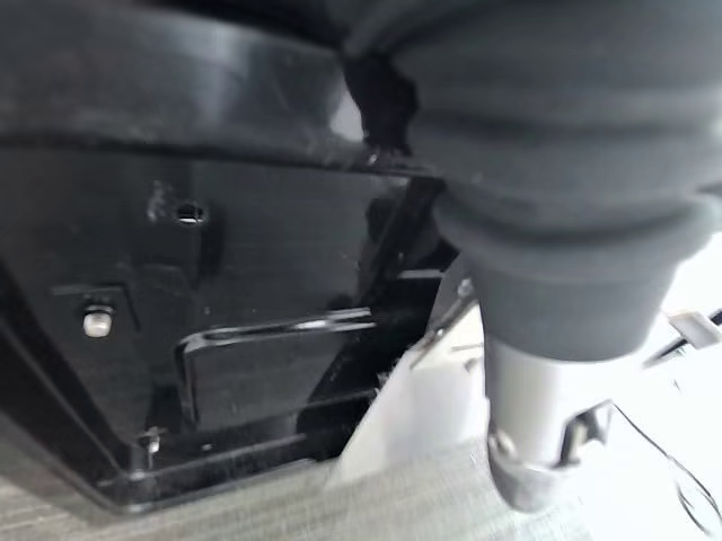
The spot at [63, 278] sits 3in from the camera.
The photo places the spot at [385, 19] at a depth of 3in.
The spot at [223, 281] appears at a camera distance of 5in.
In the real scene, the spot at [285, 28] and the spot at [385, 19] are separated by 1in, point to point.
